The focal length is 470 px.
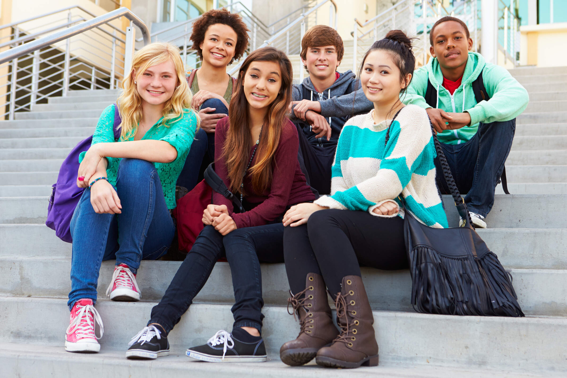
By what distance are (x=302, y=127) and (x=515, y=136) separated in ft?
5.74

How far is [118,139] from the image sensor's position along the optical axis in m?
2.00

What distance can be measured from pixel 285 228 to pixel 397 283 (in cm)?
45

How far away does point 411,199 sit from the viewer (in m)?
1.63

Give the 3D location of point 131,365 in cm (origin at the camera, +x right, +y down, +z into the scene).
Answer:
(-45, 53, 141)

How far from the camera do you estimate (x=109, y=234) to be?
1.81 m

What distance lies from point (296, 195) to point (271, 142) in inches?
9.4

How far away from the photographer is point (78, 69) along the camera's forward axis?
28.6 feet

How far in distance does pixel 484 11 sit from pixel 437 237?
475 centimetres

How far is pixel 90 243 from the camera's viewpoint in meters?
1.66

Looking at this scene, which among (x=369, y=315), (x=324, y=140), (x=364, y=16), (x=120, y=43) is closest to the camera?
(x=369, y=315)

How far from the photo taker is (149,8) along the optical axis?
9797mm

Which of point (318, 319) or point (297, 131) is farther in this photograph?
point (297, 131)

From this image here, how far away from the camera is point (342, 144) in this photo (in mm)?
1873

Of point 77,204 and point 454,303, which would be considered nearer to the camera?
point 454,303

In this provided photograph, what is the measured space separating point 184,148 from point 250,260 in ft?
1.87

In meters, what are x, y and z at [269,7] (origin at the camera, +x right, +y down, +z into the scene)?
(-0.28, -3.67, 9.56)

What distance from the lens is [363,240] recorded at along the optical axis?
1.57 meters

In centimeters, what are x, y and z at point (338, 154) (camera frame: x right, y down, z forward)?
(22, -14, 188)

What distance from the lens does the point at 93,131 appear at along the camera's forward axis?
4.28 meters

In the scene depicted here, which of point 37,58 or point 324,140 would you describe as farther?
point 37,58

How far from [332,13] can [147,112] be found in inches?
205

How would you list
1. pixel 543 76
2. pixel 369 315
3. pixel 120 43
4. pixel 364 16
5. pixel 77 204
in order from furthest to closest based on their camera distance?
pixel 364 16 > pixel 120 43 > pixel 543 76 > pixel 77 204 > pixel 369 315
